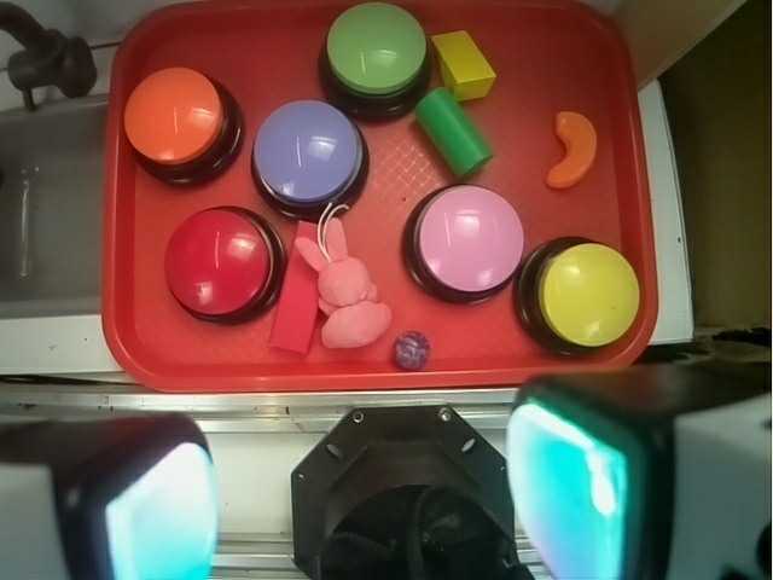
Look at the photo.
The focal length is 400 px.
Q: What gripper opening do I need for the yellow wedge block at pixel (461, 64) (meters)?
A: 0.035 m
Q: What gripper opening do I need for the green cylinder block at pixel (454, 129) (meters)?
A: 0.029 m
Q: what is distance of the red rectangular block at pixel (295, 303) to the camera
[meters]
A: 0.287 m
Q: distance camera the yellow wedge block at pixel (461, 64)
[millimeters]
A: 295 mm
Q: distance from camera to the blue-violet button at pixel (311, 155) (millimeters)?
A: 274 mm
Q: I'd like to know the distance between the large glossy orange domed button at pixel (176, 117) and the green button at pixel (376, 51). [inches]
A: 5.9 in
